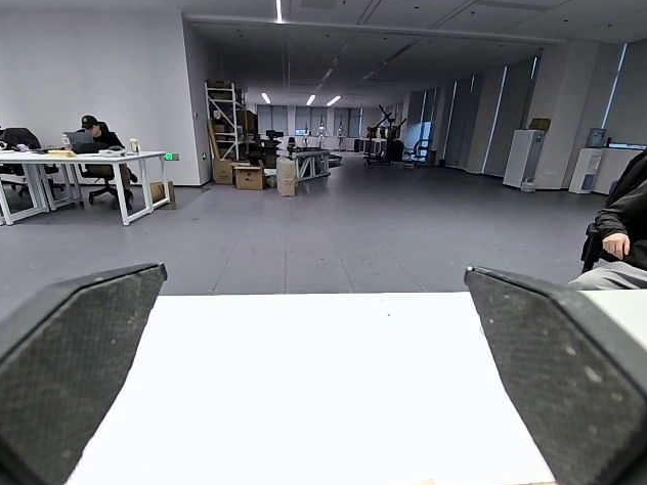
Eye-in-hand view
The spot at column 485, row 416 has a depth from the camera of 0.34 meters.
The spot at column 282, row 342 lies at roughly 0.45 meters from the camera.
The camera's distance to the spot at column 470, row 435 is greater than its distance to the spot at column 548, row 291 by 0.26 meters.
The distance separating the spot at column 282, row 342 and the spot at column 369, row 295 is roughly 0.21 meters.
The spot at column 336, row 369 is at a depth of 0.40 meters.
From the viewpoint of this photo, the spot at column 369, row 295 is 0.60 meters away.
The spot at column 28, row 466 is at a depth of 0.05 meters.
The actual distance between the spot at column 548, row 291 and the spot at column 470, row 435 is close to 0.34 meters.
